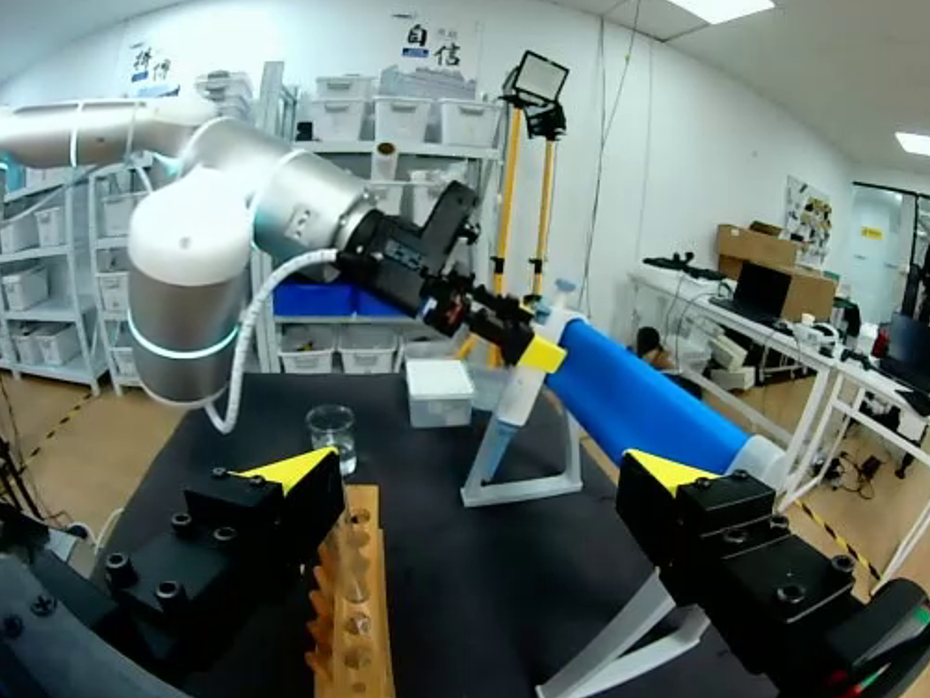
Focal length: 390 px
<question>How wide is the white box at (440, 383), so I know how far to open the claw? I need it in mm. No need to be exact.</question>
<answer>about 105 mm</answer>
